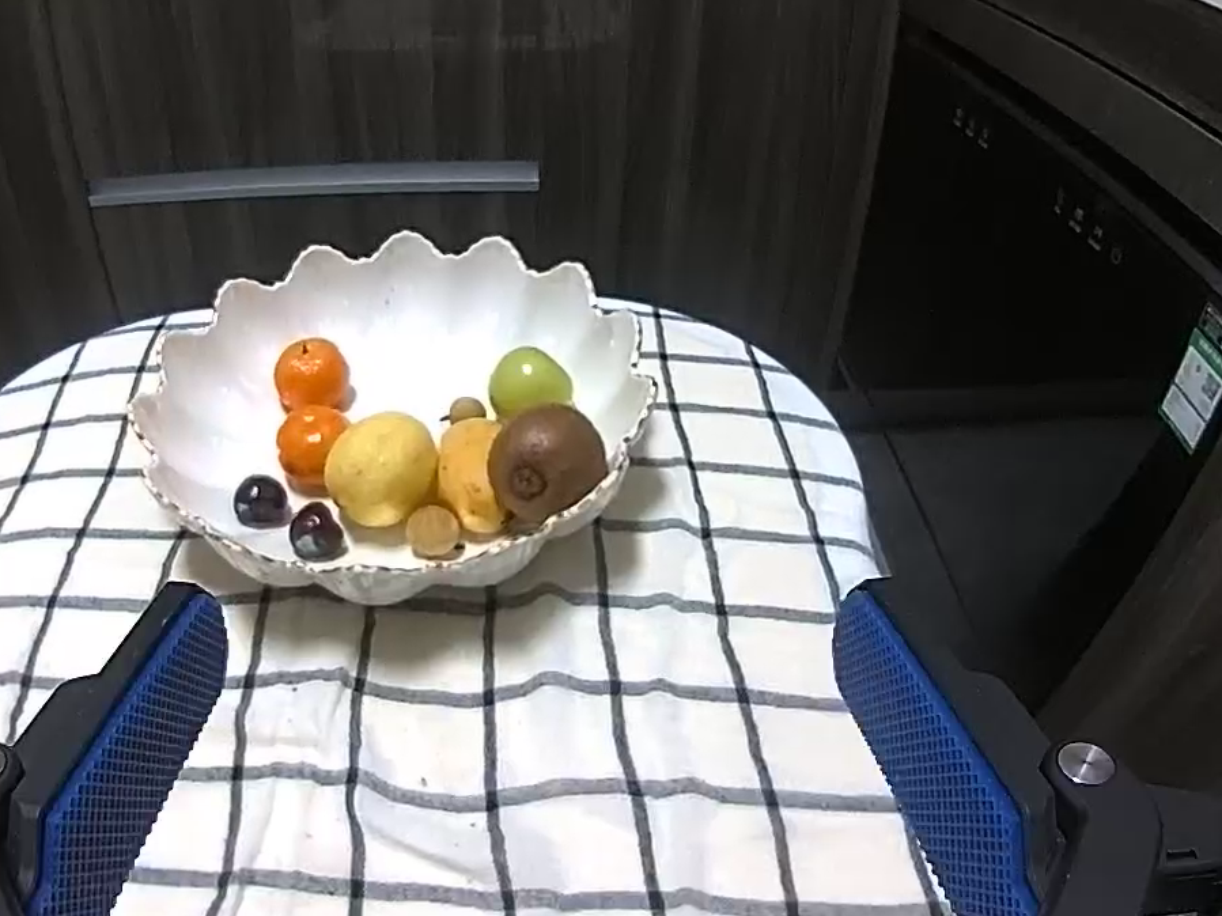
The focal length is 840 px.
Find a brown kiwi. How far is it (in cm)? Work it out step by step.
Location: (549, 458)
Opposite edges: (493, 488), (595, 431)
Span in pixels = sqrt((595 - 493)^2 + (488 - 431)^2) = 117 px
Actual span ≈ 5.3 cm
Distance = focal length * actual span / span in pixels = 840 * 5.3 / 117 = 38.1 cm
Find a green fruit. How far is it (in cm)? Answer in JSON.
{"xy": [526, 378], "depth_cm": 46.7}
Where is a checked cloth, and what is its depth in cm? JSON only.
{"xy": [556, 875], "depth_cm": 28.0}
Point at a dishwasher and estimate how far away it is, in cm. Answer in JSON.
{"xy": [1070, 280], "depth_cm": 53.5}
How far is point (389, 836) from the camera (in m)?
0.293
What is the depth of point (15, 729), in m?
0.315
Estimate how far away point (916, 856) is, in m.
0.273
